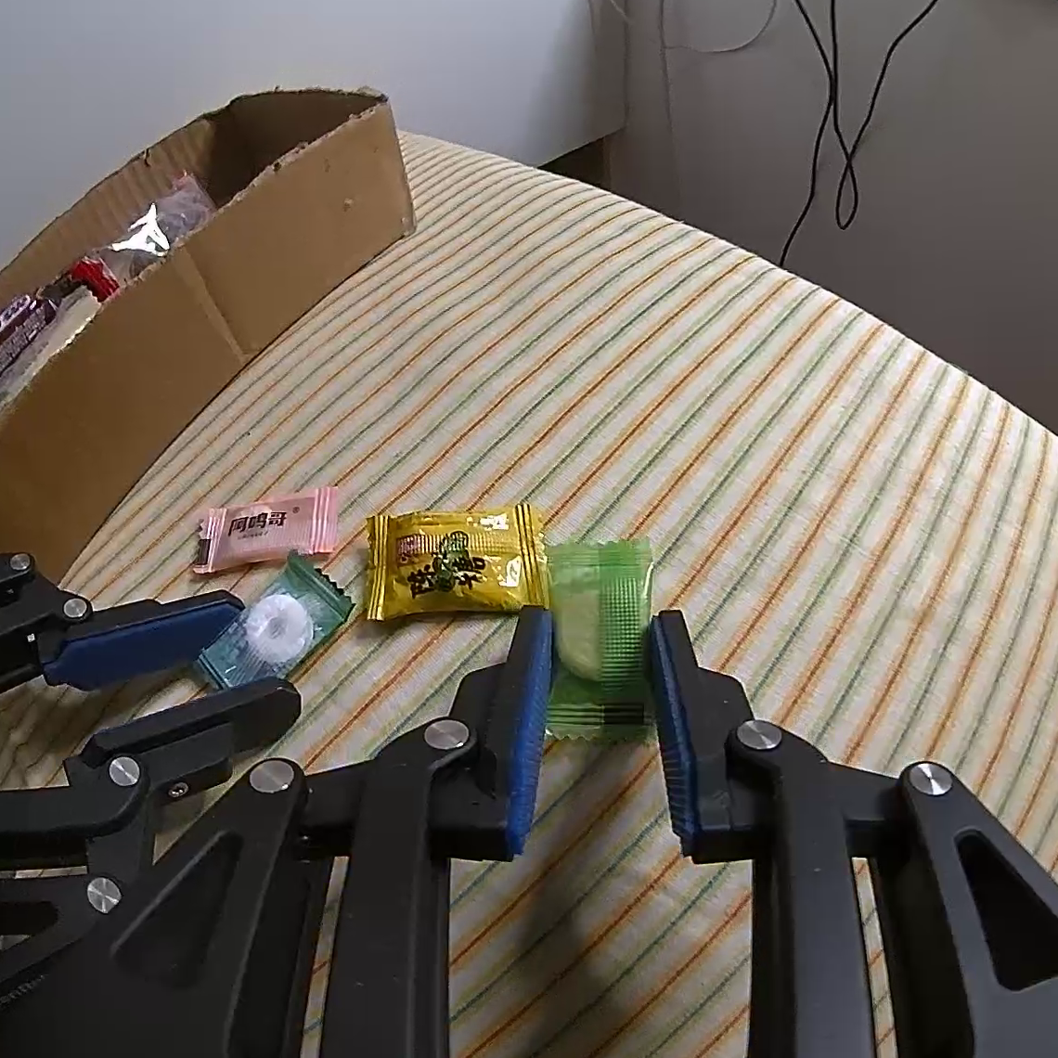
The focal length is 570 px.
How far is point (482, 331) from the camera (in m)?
0.184
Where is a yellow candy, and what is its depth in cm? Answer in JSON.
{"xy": [428, 559], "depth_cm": 13.1}
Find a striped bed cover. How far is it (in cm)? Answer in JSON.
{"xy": [912, 575], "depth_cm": 13.4}
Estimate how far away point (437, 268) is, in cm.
20.8
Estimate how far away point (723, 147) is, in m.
0.491
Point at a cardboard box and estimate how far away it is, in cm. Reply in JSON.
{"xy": [303, 174], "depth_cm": 15.8}
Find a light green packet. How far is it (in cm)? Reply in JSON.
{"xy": [598, 584], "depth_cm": 12.6}
